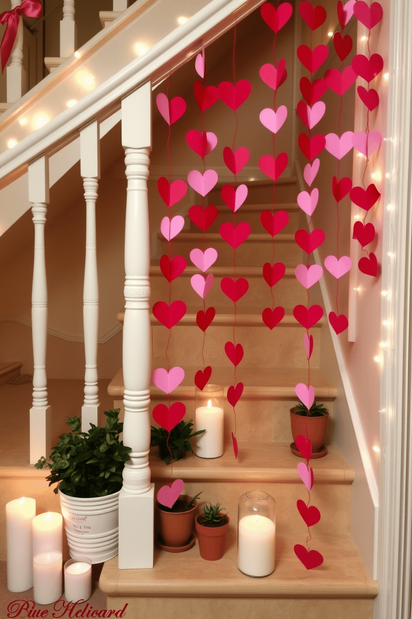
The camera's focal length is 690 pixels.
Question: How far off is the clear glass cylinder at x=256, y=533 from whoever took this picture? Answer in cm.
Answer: 190.8

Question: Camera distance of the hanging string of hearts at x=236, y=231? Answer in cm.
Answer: 200.1

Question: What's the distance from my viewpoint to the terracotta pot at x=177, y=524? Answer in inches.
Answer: 79.2

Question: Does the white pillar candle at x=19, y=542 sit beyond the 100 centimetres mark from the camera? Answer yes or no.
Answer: Yes

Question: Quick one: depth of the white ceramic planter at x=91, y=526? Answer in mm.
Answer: 2016

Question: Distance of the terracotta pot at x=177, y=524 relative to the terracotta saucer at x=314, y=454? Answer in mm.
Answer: 500

